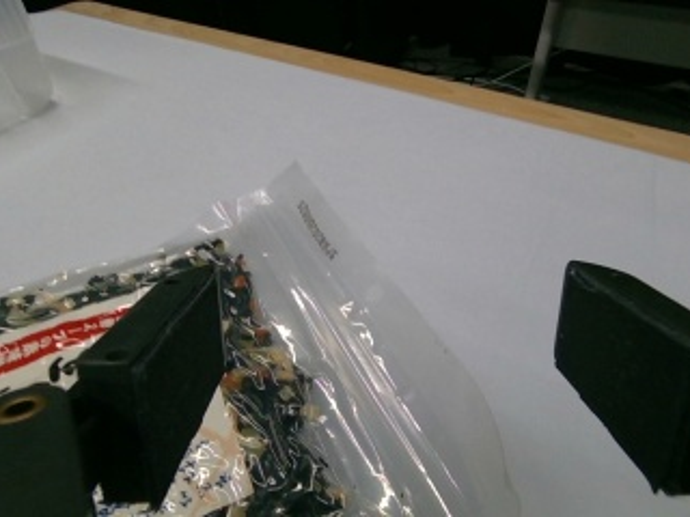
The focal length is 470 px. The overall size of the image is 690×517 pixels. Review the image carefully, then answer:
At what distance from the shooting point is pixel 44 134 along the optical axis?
12.97 inches

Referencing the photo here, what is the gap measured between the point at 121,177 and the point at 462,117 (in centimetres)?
22.8

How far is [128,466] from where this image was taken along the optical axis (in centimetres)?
6.7

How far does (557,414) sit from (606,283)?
105mm

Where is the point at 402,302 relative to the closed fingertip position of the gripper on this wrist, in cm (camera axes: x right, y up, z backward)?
(1.6, -1.3, -9.9)

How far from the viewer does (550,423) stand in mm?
169

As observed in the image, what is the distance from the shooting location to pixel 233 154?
304 mm

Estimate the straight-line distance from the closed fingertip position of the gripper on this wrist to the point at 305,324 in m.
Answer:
0.085

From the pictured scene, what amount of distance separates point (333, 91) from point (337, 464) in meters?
0.290

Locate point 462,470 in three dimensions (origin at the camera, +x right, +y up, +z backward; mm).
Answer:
(40, -72, -159)

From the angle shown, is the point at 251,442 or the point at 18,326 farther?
the point at 18,326

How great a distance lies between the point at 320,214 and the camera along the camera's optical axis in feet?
0.833

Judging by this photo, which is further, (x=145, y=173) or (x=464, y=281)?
(x=145, y=173)

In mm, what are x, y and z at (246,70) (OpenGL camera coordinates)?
(-83, 160, -398)

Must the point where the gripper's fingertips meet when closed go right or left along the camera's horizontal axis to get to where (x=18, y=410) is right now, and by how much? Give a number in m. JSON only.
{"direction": "left", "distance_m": 0.054}

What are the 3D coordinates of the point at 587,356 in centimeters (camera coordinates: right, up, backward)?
(4.6, -1.8, -8.7)

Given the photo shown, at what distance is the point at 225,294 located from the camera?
0.637 feet

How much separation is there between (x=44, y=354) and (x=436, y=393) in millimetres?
148

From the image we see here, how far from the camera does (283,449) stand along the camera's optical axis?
147 mm

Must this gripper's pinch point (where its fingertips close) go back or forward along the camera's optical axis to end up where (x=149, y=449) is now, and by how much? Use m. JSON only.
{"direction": "back", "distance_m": 0.045}

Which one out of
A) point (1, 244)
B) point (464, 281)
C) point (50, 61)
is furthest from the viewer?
point (50, 61)

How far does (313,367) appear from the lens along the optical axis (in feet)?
0.575

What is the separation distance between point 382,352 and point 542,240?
0.346 feet

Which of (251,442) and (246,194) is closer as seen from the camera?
(251,442)

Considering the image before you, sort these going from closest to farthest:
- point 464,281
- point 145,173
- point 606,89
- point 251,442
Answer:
point 251,442, point 464,281, point 145,173, point 606,89

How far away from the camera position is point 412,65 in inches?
77.65

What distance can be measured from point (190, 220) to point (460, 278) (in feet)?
0.482
